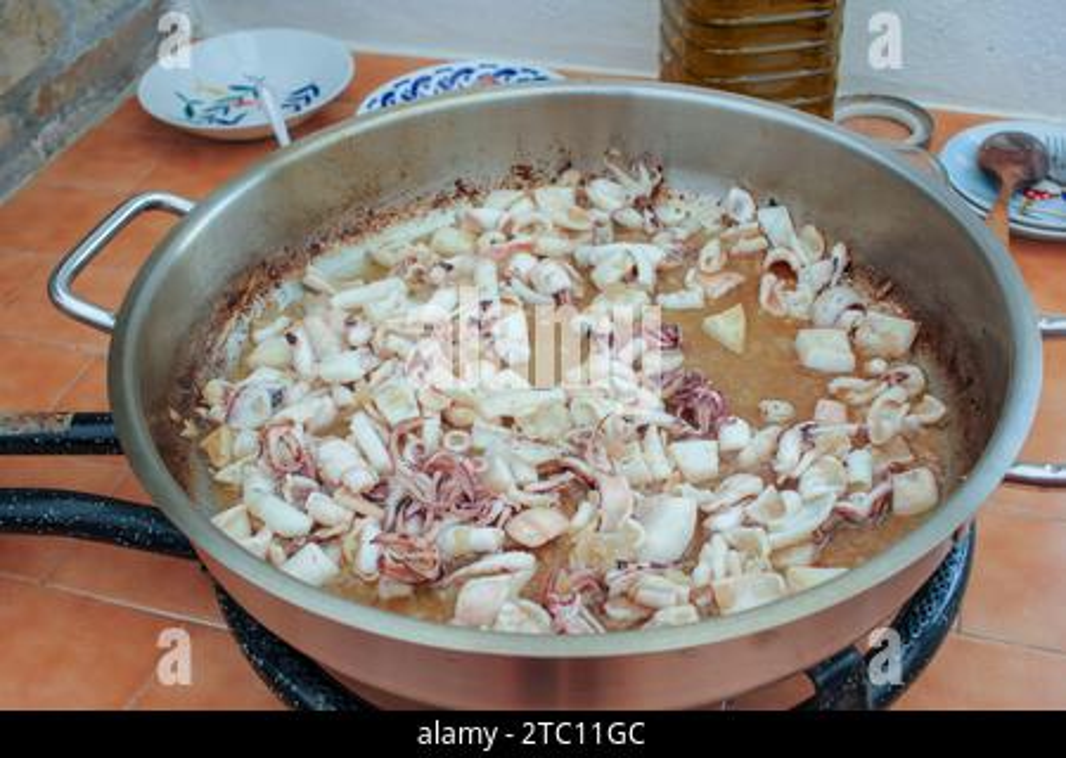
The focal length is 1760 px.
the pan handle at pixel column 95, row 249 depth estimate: 1.13 m
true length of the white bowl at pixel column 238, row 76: 0.19 m
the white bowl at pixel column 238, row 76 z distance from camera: 1.59 m
